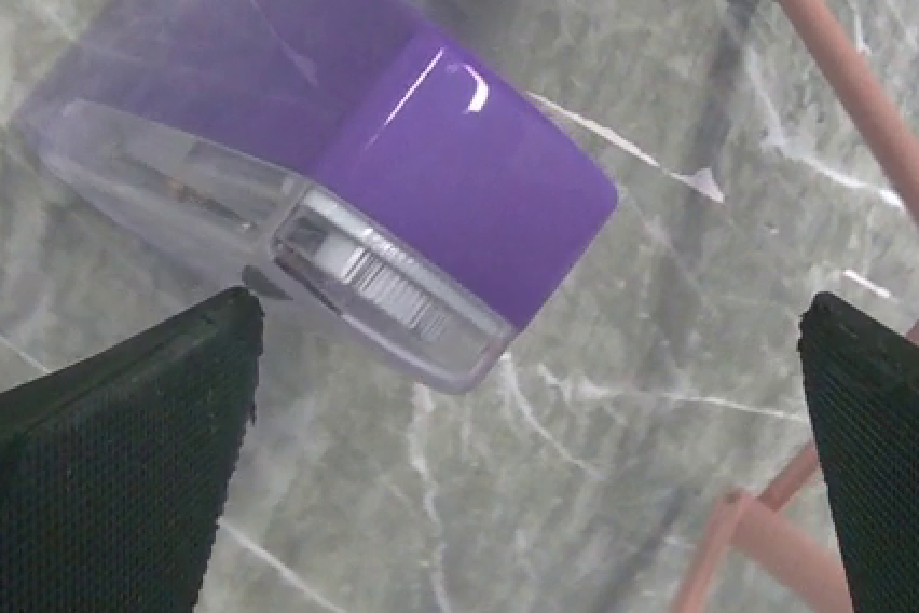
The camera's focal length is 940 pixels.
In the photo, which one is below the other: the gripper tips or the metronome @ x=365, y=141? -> the gripper tips
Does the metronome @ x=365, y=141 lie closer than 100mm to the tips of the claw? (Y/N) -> Y
